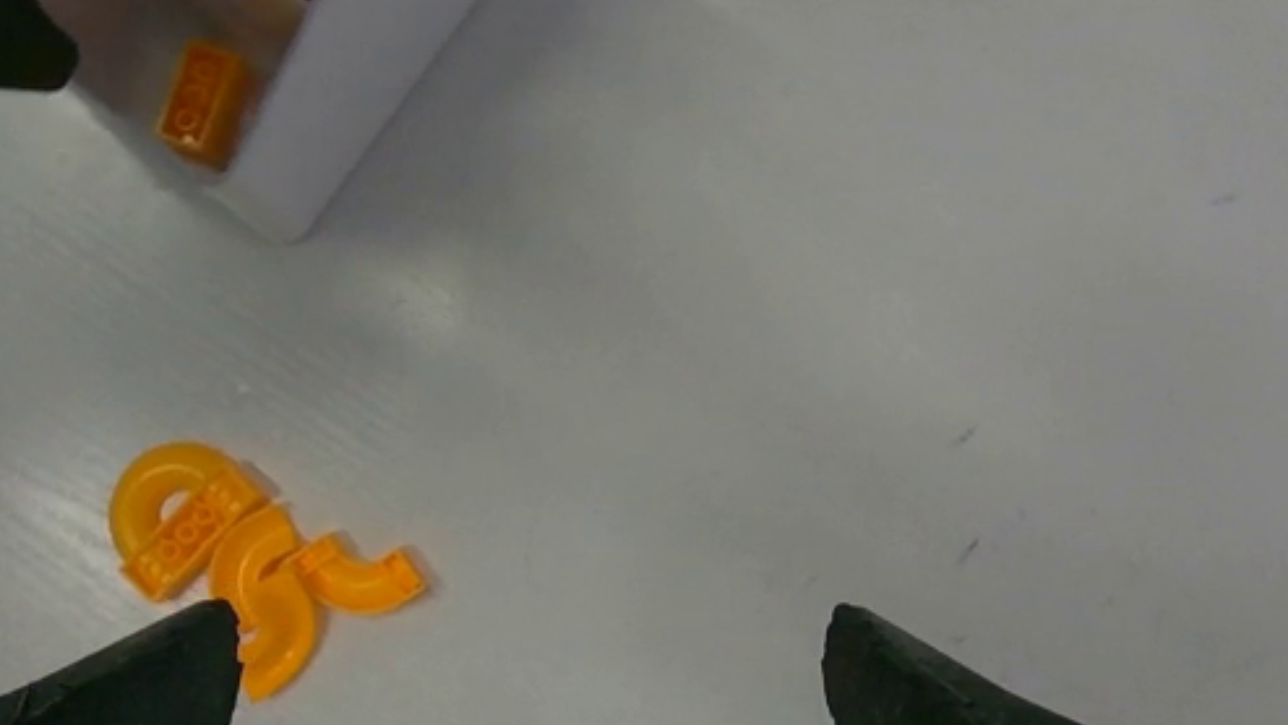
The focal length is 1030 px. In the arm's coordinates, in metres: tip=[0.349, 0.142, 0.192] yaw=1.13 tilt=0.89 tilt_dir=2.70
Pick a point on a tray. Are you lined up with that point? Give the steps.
Tray: pixel (361, 37)
Where the gripper would land if lowered vertically: (553, 567)
Offset right in the picture ~ -0.049 m
Offset up in the picture ~ 0.141 m
Picture right, in the arm's axes = (cos(yaw), sin(yaw)) = (cos(1.13), sin(1.13)) = (0.427, 0.904)
Picture up, in the arm's axes = (-sin(yaw), cos(yaw)) = (-0.904, 0.427)
Move = offset right * picture right + offset up * picture up = -0.049 * (0.427, 0.904) + 0.141 * (-0.904, 0.427) = (-0.148, 0.016) m
Goal = tip + move = (0.349, 0.142) + (-0.148, 0.016) = (0.201, 0.158) m
Distance to move = sqrt((-0.148)**2 + 0.016**2) = 0.149 m
Lined up (within 0.02 m)? 0.149 >= 0.02, so no
